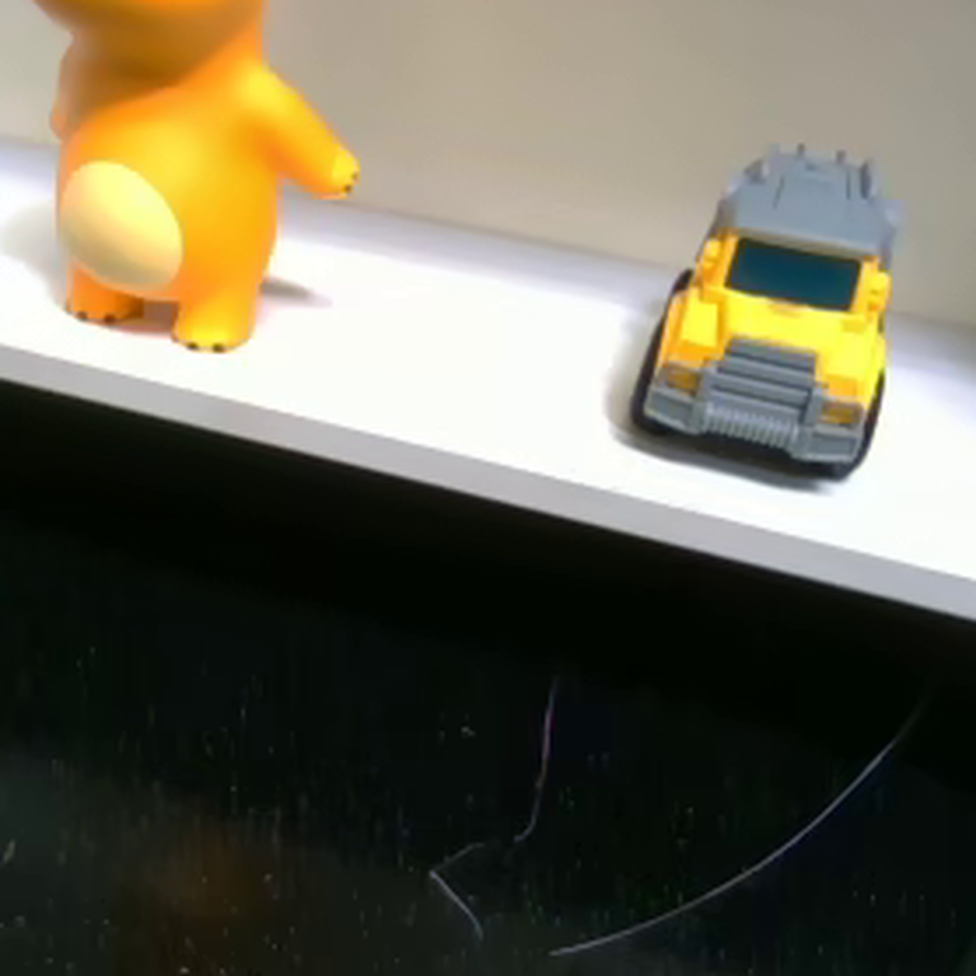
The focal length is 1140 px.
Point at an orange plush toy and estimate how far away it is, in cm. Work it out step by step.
Location: (183, 127)
Opposite edges: (60, 171), (333, 133)
Size in pixels = √((333 - 60)² + (171 - 133)²) = 276 px
True size ≈ 7.8 cm
Depth = focal length · true size / size in pixels = 1140 · 7.8 / 276 = 32.2 cm
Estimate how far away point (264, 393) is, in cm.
32.3
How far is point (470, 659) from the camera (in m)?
0.38
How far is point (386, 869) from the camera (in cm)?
30.1
